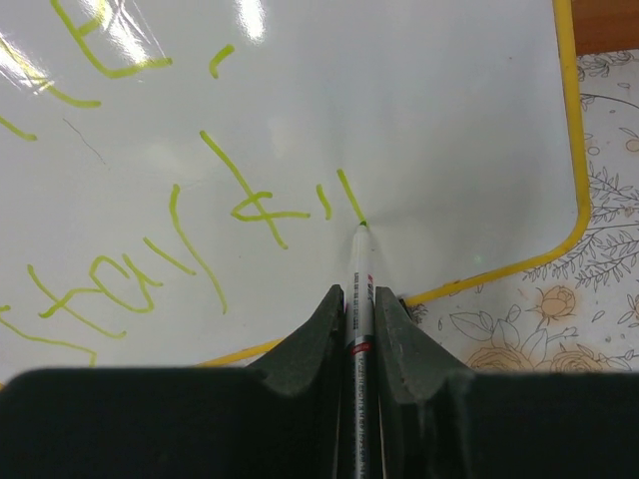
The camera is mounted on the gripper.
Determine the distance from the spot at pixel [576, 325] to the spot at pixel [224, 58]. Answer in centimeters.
It's about 21.5 cm.

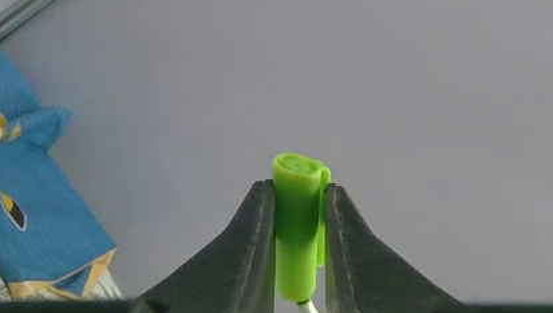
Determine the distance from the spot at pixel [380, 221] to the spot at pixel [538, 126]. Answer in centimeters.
It's about 26.2 cm.

